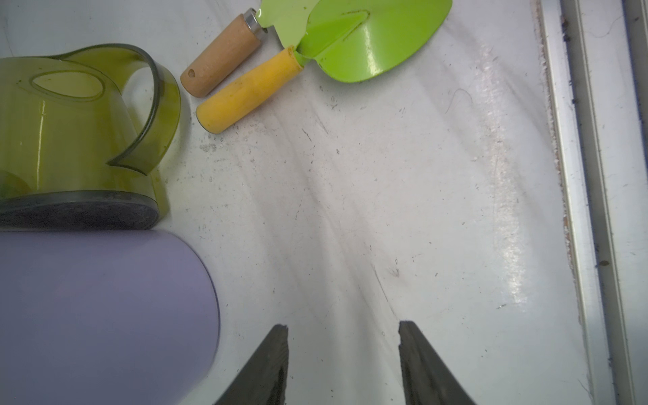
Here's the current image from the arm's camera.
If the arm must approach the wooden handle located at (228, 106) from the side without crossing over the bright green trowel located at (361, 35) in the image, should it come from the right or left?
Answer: left
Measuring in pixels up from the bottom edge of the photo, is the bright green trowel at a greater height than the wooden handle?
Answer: yes
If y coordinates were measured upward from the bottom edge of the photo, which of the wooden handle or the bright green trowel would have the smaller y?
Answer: the wooden handle
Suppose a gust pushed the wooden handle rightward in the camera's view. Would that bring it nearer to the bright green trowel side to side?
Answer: yes
